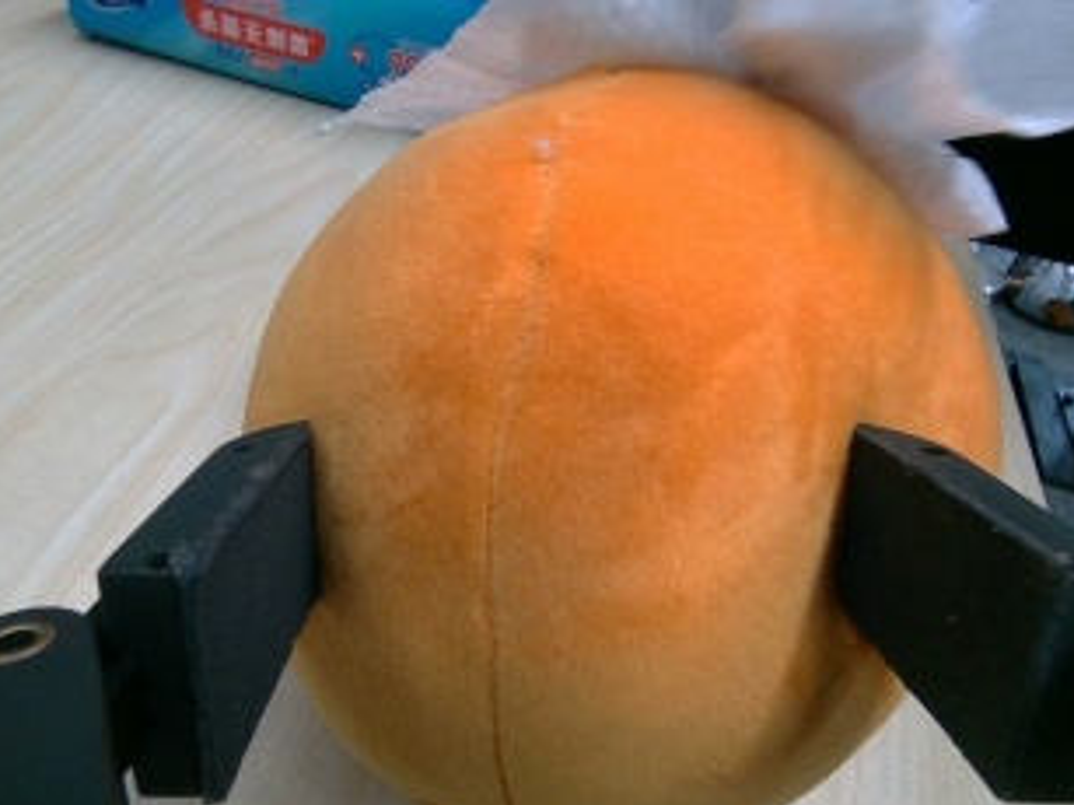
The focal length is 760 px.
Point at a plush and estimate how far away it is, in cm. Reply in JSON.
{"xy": [613, 306], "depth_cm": 8.2}
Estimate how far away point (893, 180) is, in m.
0.105
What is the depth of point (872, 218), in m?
0.097
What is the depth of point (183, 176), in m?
0.263
